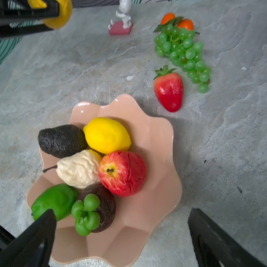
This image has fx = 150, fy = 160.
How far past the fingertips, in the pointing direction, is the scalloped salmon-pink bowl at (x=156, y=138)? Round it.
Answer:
0.16 meters
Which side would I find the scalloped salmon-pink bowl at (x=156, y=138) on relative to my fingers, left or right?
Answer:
right
